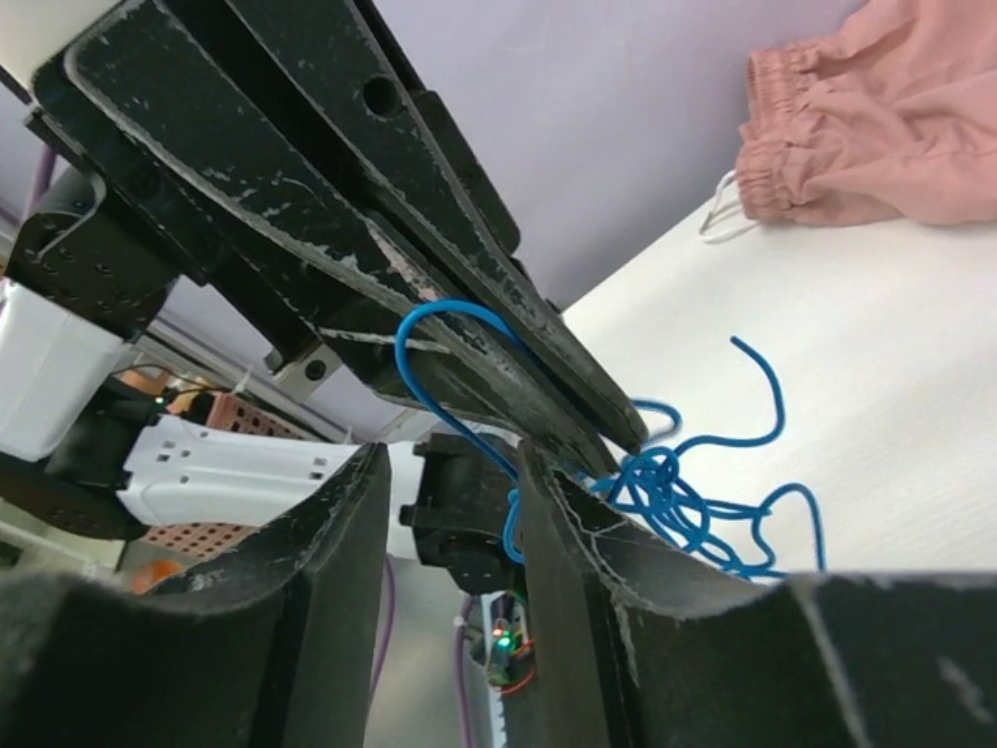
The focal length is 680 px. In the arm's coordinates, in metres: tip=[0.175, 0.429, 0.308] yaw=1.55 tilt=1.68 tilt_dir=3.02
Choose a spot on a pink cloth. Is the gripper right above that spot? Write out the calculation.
Pink cloth: at (935, 116)
Spot straight below the gripper: below the picture
Offset right in the picture ≈ 0.185 m
Offset up in the picture ≈ 0.316 m
Picture right, in the arm's axes = (cos(yaw), sin(yaw)) = (cos(1.55), sin(1.55)) = (0.021, 1.000)
Picture up, in the arm's axes = (-sin(yaw), cos(yaw)) = (-1.000, 0.021)
Move = offset right × picture right + offset up × picture up = 0.185 × (0.021, 1.000) + 0.316 × (-1.000, 0.021) = (-0.312, 0.192) m
Target = tip + move = (0.175, 0.429) + (-0.312, 0.192) = (-0.137, 0.621) m
Distance to move = √((-0.312)² + 0.192²) = 0.366 m
Lined up (within 0.02 m)? 0.366 ≥ 0.02, so no
